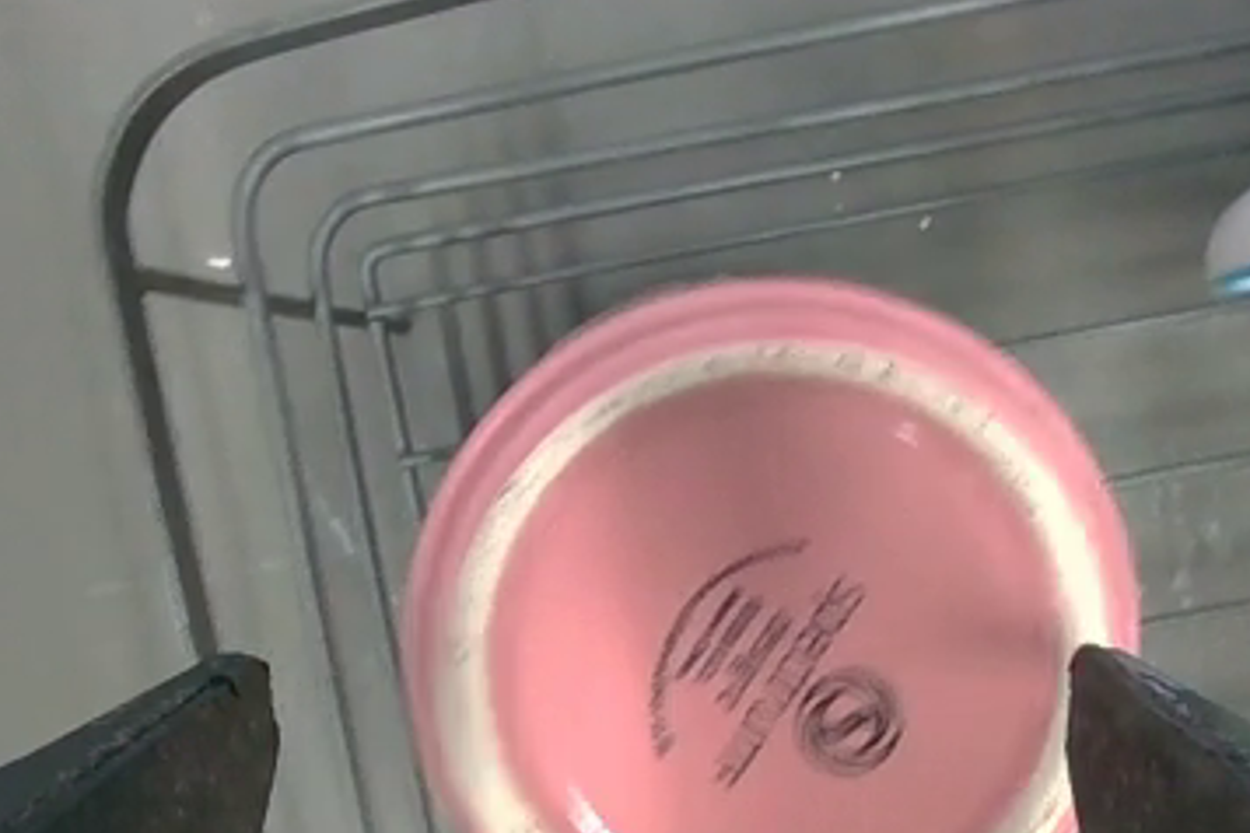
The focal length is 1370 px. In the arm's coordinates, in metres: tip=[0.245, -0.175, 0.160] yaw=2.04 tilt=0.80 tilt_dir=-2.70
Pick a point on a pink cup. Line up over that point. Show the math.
Pink cup: at (765, 568)
Going straight down, the gripper lands at: (662, 672)
Gap right in the picture ≈ 0.012 m
Gap up in the picture ≈ 0.012 m
Picture right, in the arm's axes = (cos(yaw), sin(yaw)) = (cos(2.04), sin(2.04)) = (-0.452, 0.892)
Picture up, in the arm's axes = (-sin(yaw), cos(yaw)) = (-0.892, -0.452)
Move = gap right × picture right + gap up × picture up = 0.012 × (-0.452, 0.892) + 0.012 × (-0.892, -0.452) = (-0.016, 0.005) m
Goal = tip + move = (0.245, -0.175) + (-0.016, 0.005) = (0.229, -0.170) m
Length of the move = √((-0.016)² + 0.005²) = 0.017 m
Already lined up (within 0.02 m)? 0.017 < 0.02, so yes
